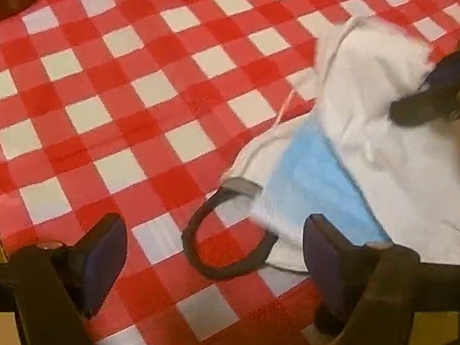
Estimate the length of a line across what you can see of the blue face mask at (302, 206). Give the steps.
True span ~ 5.7 cm
Edge pixels: (267, 229), (350, 177)
Apparent span = sqrt((350 - 267)**2 + (229 - 177)**2) = 98 px
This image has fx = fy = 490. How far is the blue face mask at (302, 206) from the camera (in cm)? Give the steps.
Depth = focal length * true span / apparent span = 490 * 5.7 / 98 = 28.5 cm
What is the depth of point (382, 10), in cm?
45.1
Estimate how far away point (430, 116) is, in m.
0.233
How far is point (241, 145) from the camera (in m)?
0.338
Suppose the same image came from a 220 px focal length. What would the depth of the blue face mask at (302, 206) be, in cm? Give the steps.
Depth = focal length * true span / apparent span = 220 * 5.7 / 98 = 12.8 cm
